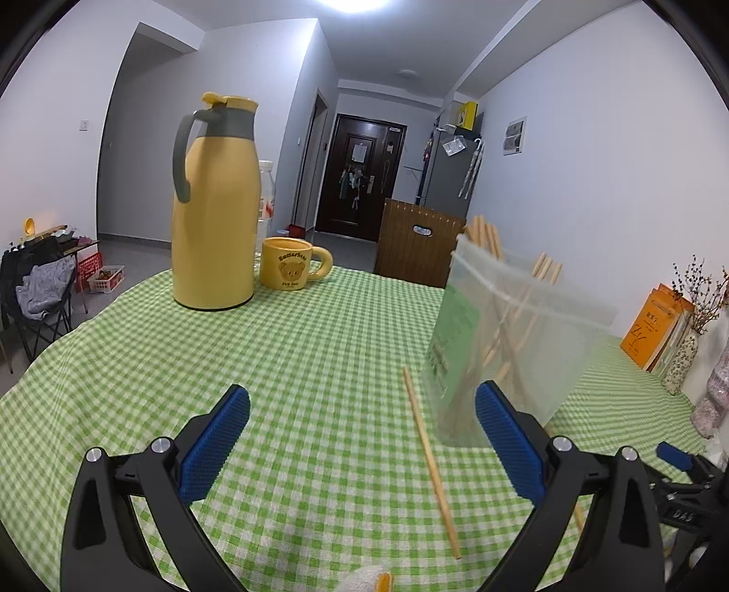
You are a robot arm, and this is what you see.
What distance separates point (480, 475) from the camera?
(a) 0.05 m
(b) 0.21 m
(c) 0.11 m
(b) 0.21 m

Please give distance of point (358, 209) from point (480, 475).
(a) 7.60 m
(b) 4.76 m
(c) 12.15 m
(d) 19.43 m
(b) 4.76 m

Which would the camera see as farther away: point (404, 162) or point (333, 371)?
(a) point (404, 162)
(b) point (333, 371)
(a) point (404, 162)

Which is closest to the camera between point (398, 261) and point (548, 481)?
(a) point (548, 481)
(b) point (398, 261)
(a) point (548, 481)

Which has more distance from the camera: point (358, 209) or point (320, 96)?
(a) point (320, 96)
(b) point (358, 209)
(b) point (358, 209)

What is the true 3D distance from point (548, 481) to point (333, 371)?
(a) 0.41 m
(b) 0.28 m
(b) 0.28 m

